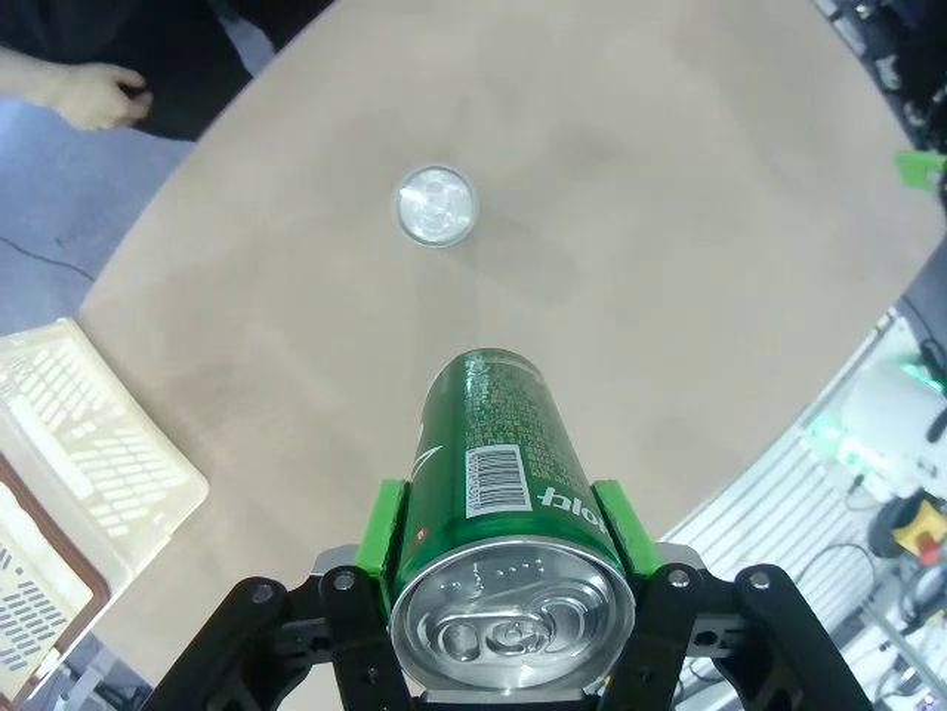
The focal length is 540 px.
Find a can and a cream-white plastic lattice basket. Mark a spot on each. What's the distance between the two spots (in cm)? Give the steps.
Can: at (514, 599), depth ≈ 9.7 cm
Cream-white plastic lattice basket: at (91, 459), depth ≈ 37.9 cm
Difference across the image ≈ 34.1 cm
Depth difference = 37.9 − 9.7 = 28.2 cm
Straight-line distance = √(difference across the image² + depth difference²) = √(34.1² + 28.2²) = 44.2 cm
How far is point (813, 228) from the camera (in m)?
0.45
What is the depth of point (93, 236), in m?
1.29
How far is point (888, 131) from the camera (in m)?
0.42
